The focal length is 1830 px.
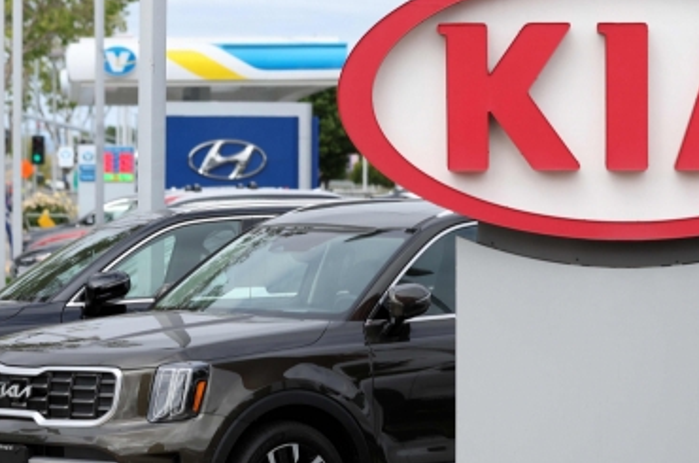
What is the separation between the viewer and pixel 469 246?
8.59 meters

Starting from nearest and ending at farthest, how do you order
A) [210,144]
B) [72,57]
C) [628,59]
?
[628,59] < [210,144] < [72,57]

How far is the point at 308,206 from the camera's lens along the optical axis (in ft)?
36.0

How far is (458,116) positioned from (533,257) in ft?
2.53

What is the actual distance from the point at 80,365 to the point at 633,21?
3092 millimetres

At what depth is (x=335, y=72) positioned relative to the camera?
3612 cm

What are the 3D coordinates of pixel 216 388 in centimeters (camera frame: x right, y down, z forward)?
(-63, 74, 866)

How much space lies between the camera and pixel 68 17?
50.4 meters

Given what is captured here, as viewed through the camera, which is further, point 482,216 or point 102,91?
point 102,91

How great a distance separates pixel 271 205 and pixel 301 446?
13.3 feet

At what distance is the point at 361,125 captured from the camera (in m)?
8.38

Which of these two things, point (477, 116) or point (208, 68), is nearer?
point (477, 116)

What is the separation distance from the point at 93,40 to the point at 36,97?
30.9 m

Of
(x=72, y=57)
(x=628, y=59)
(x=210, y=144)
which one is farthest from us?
(x=72, y=57)

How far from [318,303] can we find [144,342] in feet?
3.55

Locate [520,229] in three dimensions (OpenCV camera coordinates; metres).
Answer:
(0.79, -0.01, 8.49)

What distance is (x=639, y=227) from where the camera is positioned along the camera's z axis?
8.41m

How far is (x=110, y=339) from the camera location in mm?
9097

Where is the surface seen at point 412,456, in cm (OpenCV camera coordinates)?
(32, 115, 932)

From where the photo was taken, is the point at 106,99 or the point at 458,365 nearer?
the point at 458,365

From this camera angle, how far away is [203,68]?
36.4 metres

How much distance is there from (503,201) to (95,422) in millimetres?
2199

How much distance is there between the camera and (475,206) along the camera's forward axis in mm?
8449
